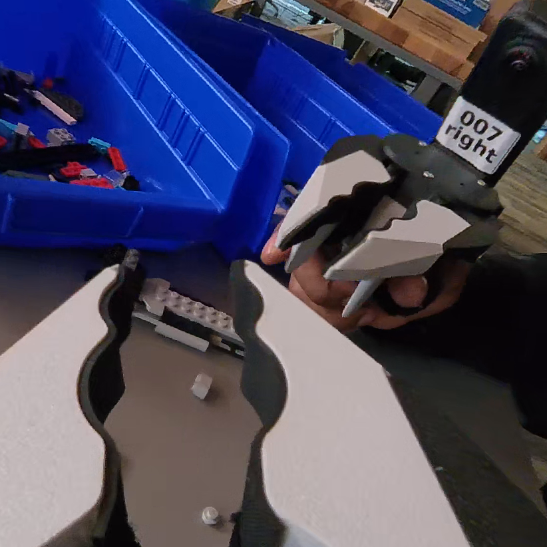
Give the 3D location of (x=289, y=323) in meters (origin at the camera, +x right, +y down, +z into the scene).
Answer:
(0.002, 0.011, 0.111)

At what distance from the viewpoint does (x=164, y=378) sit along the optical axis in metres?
0.28

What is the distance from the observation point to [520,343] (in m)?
0.46

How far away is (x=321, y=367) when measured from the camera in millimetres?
98

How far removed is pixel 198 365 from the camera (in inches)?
11.96

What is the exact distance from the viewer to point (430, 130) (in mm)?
746

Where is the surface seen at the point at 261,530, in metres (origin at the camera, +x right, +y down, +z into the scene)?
(-0.002, 0.035, 0.070)

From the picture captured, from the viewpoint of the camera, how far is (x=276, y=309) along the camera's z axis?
11.5 cm

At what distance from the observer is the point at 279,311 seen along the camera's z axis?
11.5 centimetres

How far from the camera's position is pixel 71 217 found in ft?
0.94

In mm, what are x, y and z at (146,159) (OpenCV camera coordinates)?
(-101, -86, 414)

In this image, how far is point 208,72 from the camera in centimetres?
40.1
